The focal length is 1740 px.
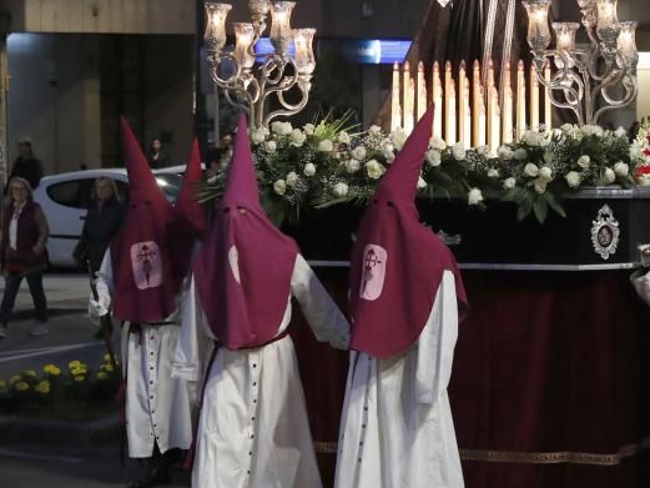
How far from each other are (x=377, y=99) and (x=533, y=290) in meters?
29.8

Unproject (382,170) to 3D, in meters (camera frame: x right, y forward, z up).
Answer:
(0.32, 9.74, 0.41)

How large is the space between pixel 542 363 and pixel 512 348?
191 mm

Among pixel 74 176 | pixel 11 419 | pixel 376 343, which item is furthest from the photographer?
pixel 74 176

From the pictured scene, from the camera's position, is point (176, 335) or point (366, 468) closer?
point (366, 468)

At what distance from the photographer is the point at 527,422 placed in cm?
944

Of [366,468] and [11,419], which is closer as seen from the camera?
[366,468]

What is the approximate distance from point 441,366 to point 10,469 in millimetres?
3701

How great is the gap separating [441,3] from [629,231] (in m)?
3.01

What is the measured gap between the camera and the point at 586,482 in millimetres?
9341

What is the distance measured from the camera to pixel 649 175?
9765 mm

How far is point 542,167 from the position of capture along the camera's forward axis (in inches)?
368

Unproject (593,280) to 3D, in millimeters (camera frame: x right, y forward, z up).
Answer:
(1462, 9413, -199)

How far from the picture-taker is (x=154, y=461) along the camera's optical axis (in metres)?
10.2

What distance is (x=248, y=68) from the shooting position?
12.4 metres

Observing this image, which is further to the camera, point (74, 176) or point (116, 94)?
point (116, 94)

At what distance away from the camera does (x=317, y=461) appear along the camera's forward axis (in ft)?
32.2

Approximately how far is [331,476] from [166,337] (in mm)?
1266

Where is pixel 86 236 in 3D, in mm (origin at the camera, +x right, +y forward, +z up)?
(-2446, 18077, 81)

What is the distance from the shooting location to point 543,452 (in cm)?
941

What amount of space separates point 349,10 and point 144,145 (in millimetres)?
5362

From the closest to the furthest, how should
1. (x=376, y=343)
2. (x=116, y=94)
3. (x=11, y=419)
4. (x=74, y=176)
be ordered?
1. (x=376, y=343)
2. (x=11, y=419)
3. (x=74, y=176)
4. (x=116, y=94)

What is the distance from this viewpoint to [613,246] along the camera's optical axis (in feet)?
31.1
